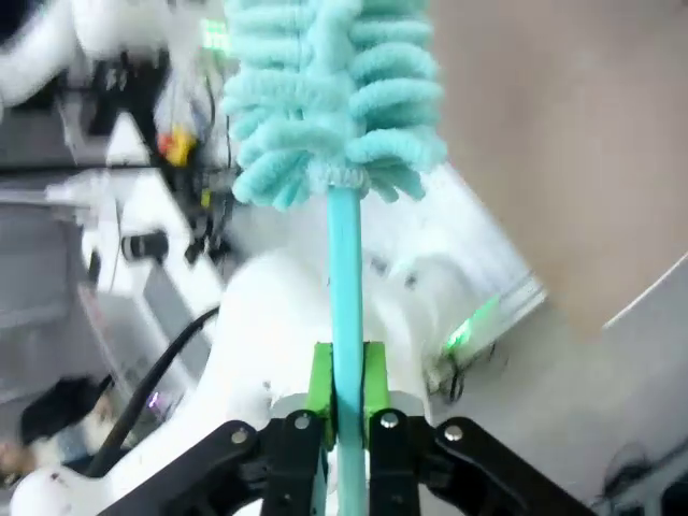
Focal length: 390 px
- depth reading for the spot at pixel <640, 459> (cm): 102
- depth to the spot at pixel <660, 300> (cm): 98
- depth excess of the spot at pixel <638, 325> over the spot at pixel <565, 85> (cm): 65
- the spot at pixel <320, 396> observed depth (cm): 11
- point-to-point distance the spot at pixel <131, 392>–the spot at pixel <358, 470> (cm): 86
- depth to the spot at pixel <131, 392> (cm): 78
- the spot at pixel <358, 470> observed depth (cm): 13
